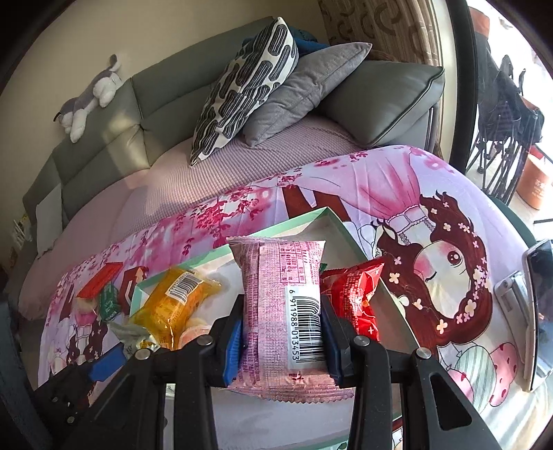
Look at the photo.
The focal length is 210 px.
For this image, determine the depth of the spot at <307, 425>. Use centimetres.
13.5 centimetres
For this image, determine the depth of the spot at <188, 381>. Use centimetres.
5.2 centimetres
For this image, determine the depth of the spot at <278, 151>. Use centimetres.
43.6 centimetres
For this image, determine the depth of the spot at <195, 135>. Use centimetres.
48.4 centimetres
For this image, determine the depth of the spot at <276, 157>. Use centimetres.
42.7 centimetres
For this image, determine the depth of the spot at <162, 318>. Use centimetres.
17.4 centimetres
